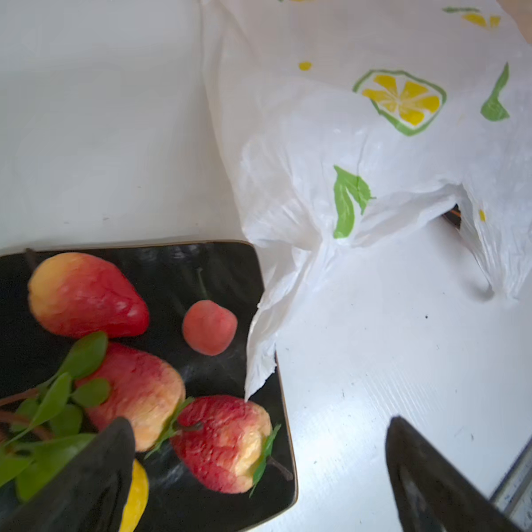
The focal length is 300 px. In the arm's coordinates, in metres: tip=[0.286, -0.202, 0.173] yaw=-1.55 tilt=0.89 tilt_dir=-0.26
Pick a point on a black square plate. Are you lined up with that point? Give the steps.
Black square plate: pixel (1, 331)
Going straight down, the gripper lands at: (201, 413)
Offset right in the picture ≈ -0.132 m
Offset up in the picture ≈ 0.049 m
Picture right, in the arm's axes = (cos(yaw), sin(yaw)) = (cos(-1.55), sin(-1.55)) = (0.021, -1.000)
Picture up, in the arm's axes = (-sin(yaw), cos(yaw)) = (1.000, 0.021)
Move = offset right × picture right + offset up × picture up = -0.132 × (0.021, -1.000) + 0.049 × (1.000, 0.021) = (0.046, 0.133) m
Target = tip + move = (0.286, -0.202) + (0.046, 0.133) = (0.332, -0.069) m
Length of the move = √(0.046² + 0.133²) = 0.141 m
Lined up (within 0.02 m)? 0.141 ≥ 0.02, so no
